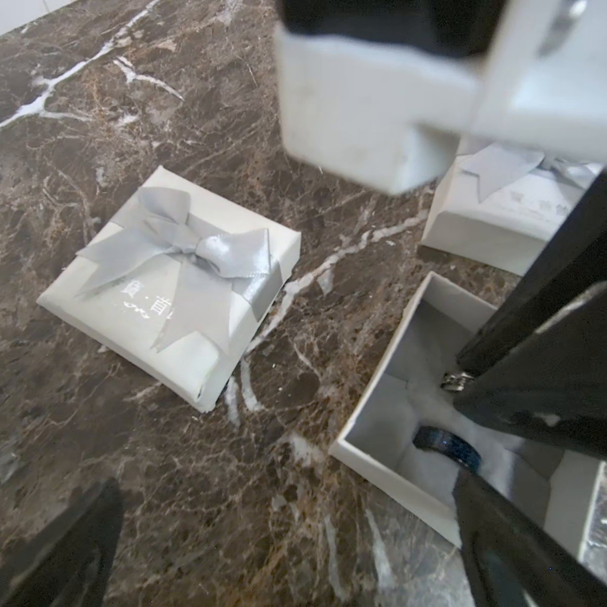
Operator: How far must the end effector travel sideways and vertically to aim directly at the white box at (117, 314)?
(A) 6 cm to the left, 3 cm up
(B) 6 cm to the left, 3 cm down
(C) 6 cm to the right, 3 cm up
(D) 6 cm to the right, 3 cm down
Robot: A
Operator: How far should the end effector advance along its axis to be level with the white box at (117, 314)?
(A) 3 cm
(B) 7 cm
(C) 4 cm
Robot: C
